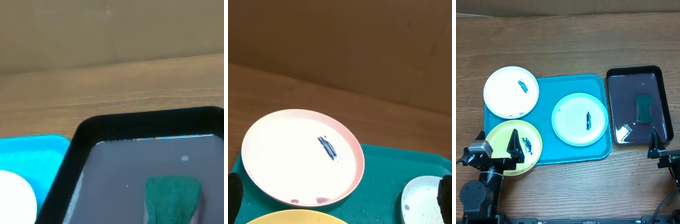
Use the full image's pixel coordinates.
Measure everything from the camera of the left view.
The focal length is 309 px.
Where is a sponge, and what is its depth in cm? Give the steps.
Pixel: (171, 203)
Edge pixels: (145, 208), (195, 215)
Size in the image = sqrt((195 - 145)**2 + (215 - 208)**2) = 50 px
Physical size ~ 4.4 cm
Depth = focal length * physical size / size in the image = 309 * 4.4 / 50 = 27.2 cm
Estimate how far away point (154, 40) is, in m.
0.63
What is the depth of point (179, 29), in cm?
61.1
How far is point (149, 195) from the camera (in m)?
0.29
